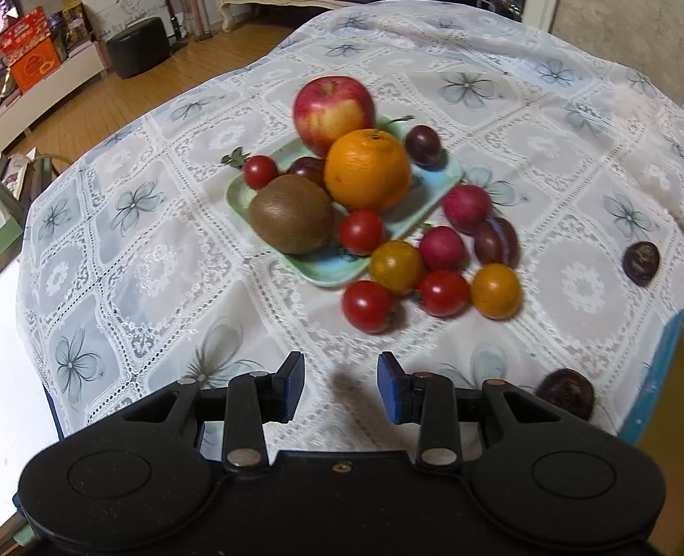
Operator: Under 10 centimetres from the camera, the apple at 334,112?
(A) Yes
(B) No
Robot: (B)
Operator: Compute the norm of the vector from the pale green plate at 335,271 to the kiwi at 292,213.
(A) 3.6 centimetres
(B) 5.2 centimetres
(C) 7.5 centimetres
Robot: (B)
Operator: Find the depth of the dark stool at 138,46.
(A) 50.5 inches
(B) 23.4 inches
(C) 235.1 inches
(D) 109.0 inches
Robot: (A)
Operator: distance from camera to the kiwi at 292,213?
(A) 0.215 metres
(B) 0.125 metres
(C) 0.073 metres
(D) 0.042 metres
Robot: (A)
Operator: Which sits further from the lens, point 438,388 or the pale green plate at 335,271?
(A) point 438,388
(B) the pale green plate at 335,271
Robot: (B)
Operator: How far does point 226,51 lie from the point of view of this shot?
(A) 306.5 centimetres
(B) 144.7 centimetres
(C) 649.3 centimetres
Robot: (B)
